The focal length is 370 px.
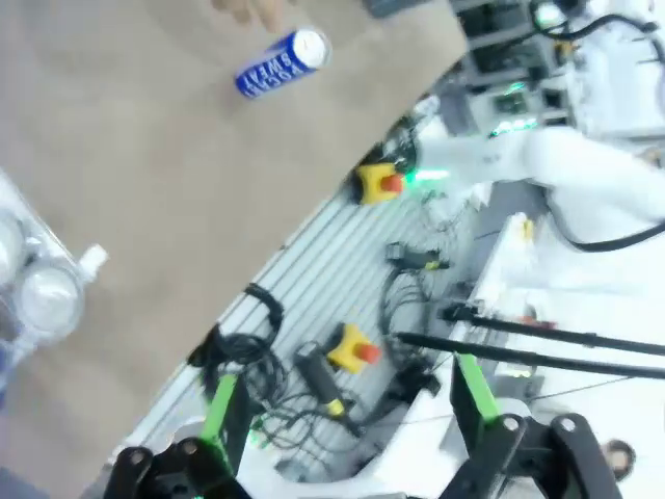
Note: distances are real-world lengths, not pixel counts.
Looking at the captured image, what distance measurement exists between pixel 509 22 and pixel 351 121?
262.9 centimetres

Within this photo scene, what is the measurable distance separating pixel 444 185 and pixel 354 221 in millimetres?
255

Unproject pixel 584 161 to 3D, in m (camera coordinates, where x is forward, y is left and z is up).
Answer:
(0.587, -0.463, 0.204)

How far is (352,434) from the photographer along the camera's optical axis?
2.637 ft

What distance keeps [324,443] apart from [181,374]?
0.363 meters

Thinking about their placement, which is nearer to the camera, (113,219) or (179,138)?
(113,219)

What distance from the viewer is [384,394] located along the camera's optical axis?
2.948 ft

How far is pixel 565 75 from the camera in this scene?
1945 millimetres

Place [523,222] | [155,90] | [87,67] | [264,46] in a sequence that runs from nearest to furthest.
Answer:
[87,67]
[155,90]
[264,46]
[523,222]

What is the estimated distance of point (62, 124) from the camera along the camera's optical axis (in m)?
0.300

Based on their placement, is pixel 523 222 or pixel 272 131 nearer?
pixel 272 131

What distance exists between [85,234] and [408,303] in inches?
29.98

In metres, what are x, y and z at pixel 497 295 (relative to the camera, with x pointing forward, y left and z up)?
(1.018, -0.454, -0.076)

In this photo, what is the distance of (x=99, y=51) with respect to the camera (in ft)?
1.015

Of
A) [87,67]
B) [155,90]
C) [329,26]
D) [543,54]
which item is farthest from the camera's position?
[543,54]

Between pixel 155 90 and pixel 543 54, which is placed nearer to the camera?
pixel 155 90

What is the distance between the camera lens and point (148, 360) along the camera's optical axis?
39.2 centimetres

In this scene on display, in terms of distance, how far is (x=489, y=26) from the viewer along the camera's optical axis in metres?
2.361

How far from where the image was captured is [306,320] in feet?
2.376

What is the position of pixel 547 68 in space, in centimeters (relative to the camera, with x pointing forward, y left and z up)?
(196.7, -136.6, 132.7)

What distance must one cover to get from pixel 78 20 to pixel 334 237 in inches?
23.39

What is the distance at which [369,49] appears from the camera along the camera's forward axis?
583 mm

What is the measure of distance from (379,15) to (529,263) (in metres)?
0.882
